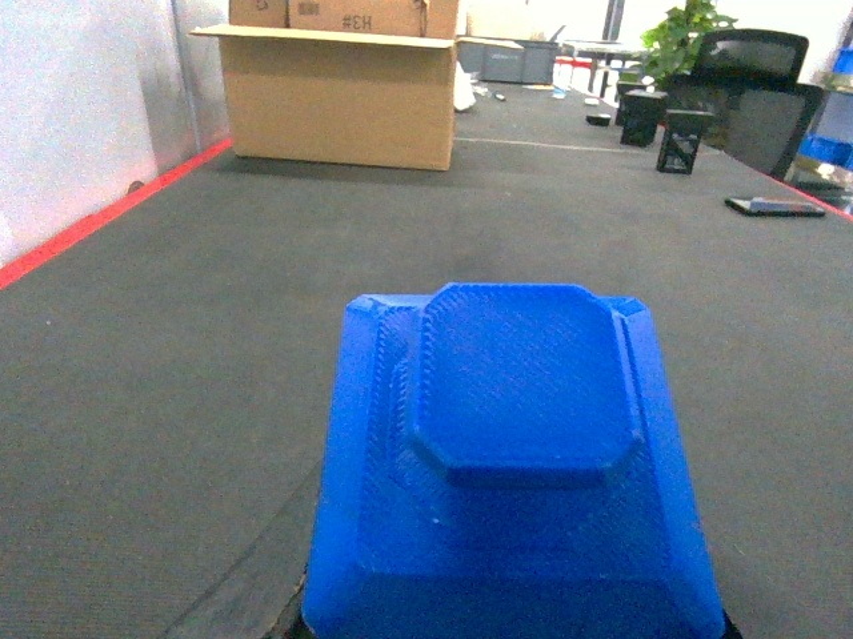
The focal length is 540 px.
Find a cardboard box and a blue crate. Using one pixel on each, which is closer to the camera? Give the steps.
Cardboard box: at (431, 19), depth ~ 102.2 cm
Blue crate: at (547, 546), depth ~ 6.2 cm
Depths: 6.2 < 102.2
Closer to the camera: blue crate
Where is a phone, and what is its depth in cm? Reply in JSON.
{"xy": [744, 205], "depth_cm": 102.9}
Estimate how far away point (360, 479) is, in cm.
6.3
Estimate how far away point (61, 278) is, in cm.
63.4
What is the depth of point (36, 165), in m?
0.722
